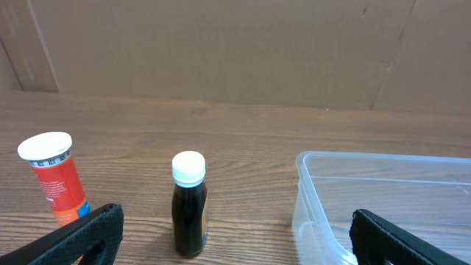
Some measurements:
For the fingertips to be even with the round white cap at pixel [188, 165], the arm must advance 4.1 inches.
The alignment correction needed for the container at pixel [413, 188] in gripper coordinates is 8.2 inches right and 4.3 inches down.
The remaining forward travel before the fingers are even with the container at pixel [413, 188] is 6.0 inches.
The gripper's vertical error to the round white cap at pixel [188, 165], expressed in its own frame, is 1.8 inches down.
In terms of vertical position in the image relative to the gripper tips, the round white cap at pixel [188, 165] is further up.
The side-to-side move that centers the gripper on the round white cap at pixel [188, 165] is 1.6 inches left.
